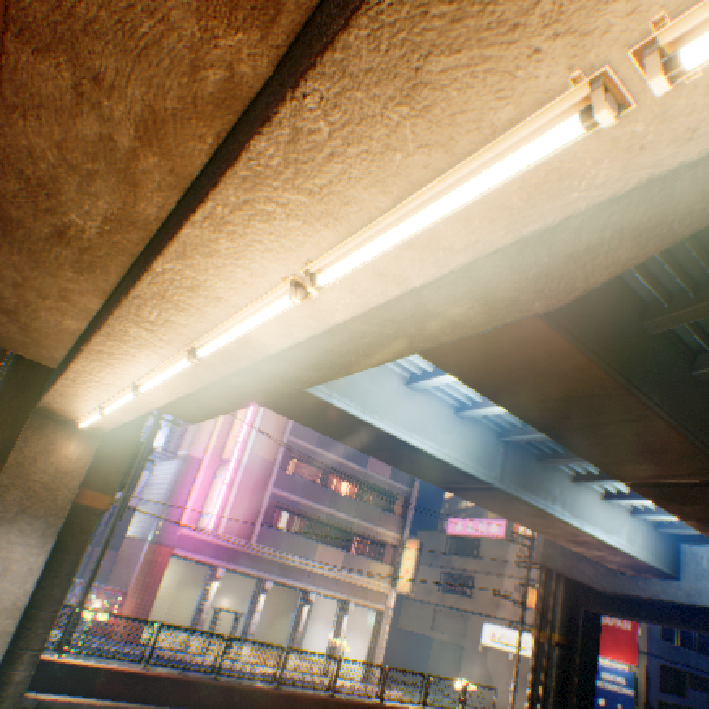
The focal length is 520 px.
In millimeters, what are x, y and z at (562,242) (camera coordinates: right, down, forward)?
(1623, -852, 4122)

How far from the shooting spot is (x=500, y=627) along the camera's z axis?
35.3 meters

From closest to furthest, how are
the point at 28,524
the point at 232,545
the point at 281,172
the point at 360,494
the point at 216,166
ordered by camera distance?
the point at 281,172
the point at 216,166
the point at 28,524
the point at 232,545
the point at 360,494

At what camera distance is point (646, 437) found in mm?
8476

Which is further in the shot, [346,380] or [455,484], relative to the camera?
[455,484]

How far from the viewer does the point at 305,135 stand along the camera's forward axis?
2886 millimetres

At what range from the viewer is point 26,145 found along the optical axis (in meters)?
4.57

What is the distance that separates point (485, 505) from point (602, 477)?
343 cm

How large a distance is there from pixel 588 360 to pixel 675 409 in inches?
98.5

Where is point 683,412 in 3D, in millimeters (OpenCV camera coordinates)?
(5354, 979, 8313)

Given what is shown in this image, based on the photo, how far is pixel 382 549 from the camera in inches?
1332

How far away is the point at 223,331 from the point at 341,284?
1805 mm

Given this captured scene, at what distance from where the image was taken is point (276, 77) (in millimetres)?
3255

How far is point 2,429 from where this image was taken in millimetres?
11283

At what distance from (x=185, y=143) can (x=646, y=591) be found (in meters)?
21.8

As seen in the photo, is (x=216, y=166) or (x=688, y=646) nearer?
(x=216, y=166)

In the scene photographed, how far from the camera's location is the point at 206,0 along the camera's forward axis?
10.1 ft

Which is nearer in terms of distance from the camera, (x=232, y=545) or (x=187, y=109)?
(x=187, y=109)

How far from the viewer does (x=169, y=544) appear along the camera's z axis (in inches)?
977

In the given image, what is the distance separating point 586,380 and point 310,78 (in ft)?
20.2

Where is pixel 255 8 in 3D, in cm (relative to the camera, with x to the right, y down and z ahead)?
(-55, -191, 309)

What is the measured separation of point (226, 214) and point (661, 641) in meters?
39.6

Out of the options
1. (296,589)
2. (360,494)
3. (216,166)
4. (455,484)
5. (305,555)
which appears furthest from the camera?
(296,589)
